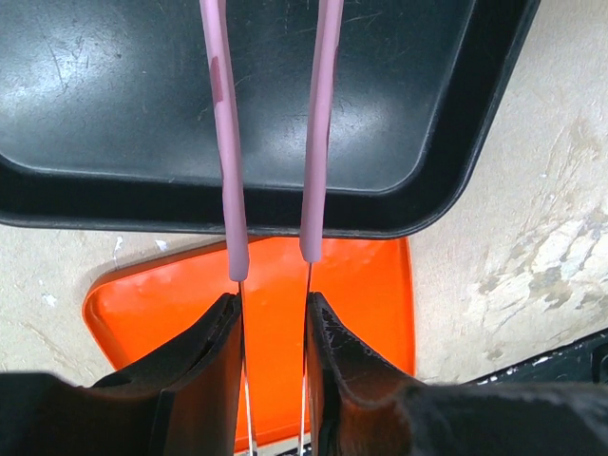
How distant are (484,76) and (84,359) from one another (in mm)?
273

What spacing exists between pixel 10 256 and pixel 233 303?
0.492 feet

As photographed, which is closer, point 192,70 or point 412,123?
point 192,70

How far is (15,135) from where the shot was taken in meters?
0.174

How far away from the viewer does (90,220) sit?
0.582ft

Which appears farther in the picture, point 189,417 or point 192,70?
point 192,70

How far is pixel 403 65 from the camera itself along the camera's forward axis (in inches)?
7.59

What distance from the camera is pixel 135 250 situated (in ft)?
0.711

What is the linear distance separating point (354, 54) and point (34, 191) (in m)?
0.156

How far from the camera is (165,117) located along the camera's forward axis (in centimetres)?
18.4

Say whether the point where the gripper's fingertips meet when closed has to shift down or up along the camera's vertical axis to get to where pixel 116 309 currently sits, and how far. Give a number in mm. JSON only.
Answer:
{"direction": "down", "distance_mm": 20}

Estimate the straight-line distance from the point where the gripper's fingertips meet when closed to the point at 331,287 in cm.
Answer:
10.9

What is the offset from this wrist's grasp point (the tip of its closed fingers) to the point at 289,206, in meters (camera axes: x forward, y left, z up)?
(0.062, -0.003, 0.037)

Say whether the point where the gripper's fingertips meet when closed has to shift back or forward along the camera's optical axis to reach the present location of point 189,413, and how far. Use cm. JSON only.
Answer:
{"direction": "back", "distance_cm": 8.3}

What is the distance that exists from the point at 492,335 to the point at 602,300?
93mm

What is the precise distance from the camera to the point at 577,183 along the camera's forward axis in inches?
9.96

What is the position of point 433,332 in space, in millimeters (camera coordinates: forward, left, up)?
(300, -95, -76)

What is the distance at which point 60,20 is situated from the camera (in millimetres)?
156

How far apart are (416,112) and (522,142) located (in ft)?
0.229

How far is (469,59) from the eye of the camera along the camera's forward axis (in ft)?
0.623

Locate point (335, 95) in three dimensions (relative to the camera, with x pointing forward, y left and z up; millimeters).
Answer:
(194, -15, 63)

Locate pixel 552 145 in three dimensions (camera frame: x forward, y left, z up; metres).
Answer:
(0.234, -0.142, 0.047)

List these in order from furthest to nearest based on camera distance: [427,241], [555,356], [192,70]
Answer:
[555,356] → [427,241] → [192,70]

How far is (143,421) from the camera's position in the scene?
4.6 cm

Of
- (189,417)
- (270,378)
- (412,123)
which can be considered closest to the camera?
(189,417)

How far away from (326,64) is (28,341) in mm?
236
